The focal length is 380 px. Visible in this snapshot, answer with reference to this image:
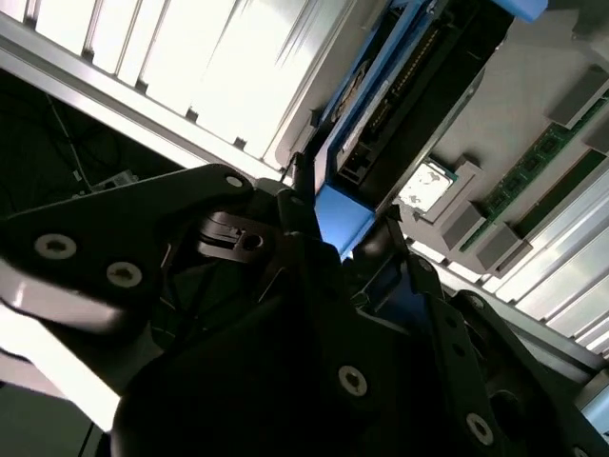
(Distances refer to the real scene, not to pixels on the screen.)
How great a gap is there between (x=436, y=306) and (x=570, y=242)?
28.0 cm

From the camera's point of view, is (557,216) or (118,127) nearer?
(118,127)

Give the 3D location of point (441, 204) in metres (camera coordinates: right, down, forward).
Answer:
(0.102, -0.017, 0.279)

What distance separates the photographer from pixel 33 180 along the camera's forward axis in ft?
3.825

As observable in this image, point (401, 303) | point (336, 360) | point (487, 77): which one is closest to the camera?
point (336, 360)

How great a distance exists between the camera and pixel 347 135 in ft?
0.454

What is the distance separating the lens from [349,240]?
13.8 centimetres

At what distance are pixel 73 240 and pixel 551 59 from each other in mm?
284

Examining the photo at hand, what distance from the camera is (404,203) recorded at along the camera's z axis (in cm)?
27.6

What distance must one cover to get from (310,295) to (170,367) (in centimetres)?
3.0

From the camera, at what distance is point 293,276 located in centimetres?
8.6

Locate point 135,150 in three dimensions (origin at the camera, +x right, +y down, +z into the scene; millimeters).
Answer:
(-499, -225, 1116)

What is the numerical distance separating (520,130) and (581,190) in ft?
0.255

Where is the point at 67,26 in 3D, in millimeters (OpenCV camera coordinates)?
(-154, -131, 243)

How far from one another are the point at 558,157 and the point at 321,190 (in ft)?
0.735

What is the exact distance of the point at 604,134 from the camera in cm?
24.9

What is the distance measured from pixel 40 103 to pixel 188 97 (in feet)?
3.533

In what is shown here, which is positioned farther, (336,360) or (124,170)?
(124,170)

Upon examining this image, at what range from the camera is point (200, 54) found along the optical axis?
0.249m

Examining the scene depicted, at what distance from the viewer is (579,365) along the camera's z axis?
1.232 feet

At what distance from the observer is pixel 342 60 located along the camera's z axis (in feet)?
0.795

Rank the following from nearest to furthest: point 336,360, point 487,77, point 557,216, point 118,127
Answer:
point 336,360 < point 487,77 < point 118,127 < point 557,216

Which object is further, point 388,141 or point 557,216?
point 557,216
